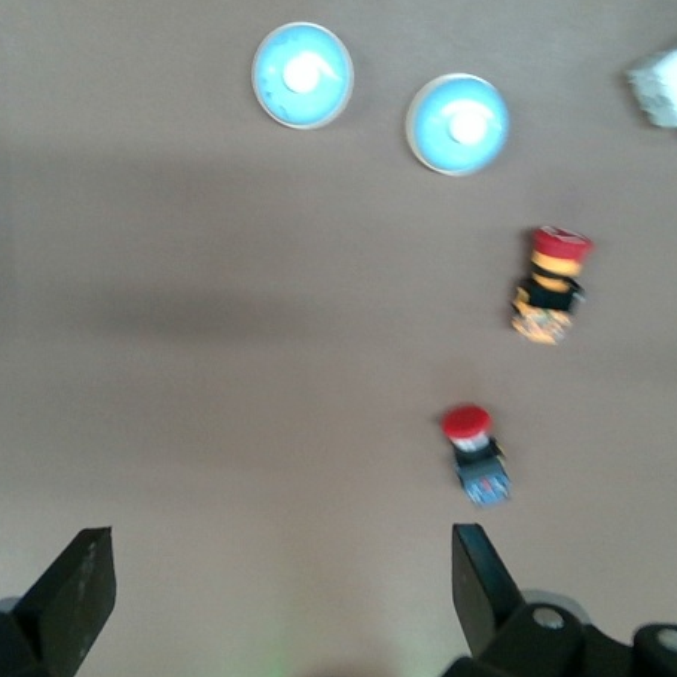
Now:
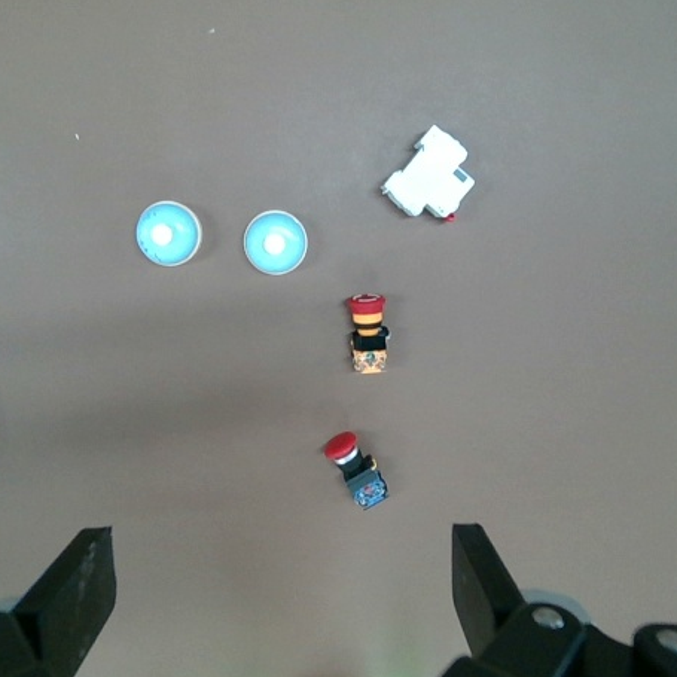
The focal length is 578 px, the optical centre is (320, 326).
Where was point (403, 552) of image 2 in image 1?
hidden
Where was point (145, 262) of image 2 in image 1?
[256, 113]
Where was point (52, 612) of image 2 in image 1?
on the gripper
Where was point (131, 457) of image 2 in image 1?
[181, 381]
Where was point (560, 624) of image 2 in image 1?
on the gripper
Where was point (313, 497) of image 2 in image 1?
[406, 475]
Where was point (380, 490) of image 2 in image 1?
[499, 485]
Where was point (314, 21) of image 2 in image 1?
out of view
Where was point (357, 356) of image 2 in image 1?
[525, 311]
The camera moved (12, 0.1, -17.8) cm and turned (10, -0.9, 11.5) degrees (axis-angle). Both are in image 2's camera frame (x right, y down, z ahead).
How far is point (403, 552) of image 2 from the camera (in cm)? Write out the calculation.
Same point in image 1: hidden, so can't triangulate
Estimated depth ~ 65.1 cm
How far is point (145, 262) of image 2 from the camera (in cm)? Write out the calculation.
Same point in image 1: (256, 113)
Lens distortion: small
With the camera's turn undone = (256, 113) rotated by (-10, 0.9, -11.5) degrees = (238, 236)
Parallax in x = 238 - 145 = 93 px
Pixels from centre = 238 - 320 = -82 px
Depth = (focal length * move right - pixels from centre * move ahead) / parallax = (578 * 12 - (-82) * (-17.8)) / 93 = (6936 - 1459.6) / 93 = 5476.4 / 93 = 58.9 cm
